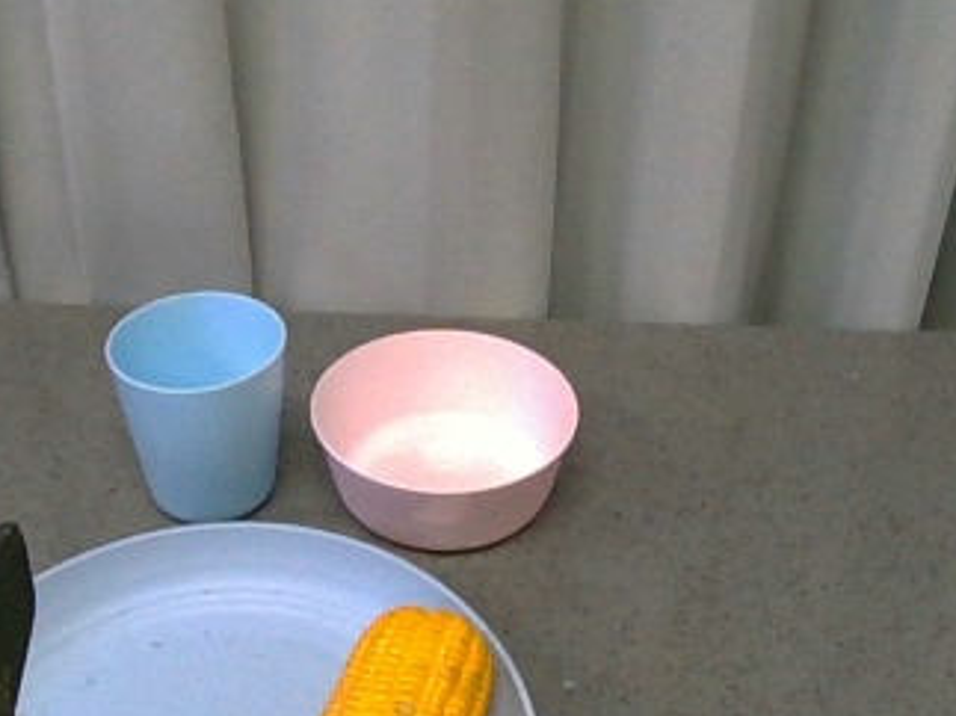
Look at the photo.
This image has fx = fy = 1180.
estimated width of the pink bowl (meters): 0.114
